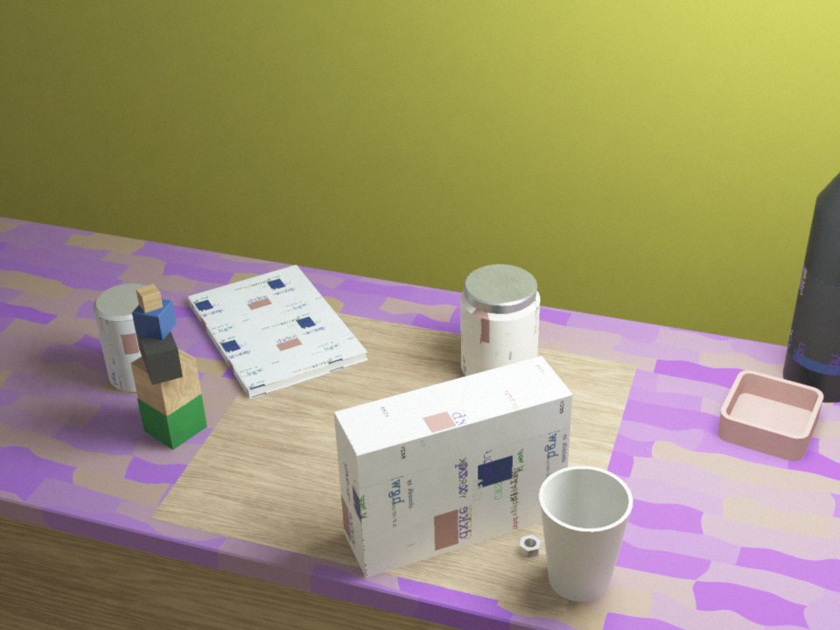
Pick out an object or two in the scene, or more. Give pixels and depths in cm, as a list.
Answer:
- block (160, 358): 121.6 cm
- box (450, 463): 109.3 cm

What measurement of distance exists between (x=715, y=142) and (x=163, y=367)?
2.610 ft

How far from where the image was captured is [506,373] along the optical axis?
3.717 ft

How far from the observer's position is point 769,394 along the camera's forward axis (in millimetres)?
1331

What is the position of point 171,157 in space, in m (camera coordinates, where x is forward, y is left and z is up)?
(1.873, 0.397, 0.250)

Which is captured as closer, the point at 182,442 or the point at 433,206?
the point at 182,442

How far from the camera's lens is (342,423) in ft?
3.536

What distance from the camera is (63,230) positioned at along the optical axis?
1.686 meters

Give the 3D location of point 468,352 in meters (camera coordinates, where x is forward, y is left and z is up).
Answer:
(1.350, -0.056, -0.043)

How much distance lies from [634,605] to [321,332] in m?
0.533

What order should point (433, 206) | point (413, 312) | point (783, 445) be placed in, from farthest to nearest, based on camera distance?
point (433, 206) > point (413, 312) > point (783, 445)

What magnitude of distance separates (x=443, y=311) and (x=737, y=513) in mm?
470

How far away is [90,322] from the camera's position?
1497 mm

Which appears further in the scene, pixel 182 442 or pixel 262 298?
pixel 262 298

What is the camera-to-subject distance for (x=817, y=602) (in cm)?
109.8

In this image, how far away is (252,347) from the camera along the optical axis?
142.3 centimetres

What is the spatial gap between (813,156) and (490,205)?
457mm

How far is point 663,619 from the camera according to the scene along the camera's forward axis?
1086 millimetres
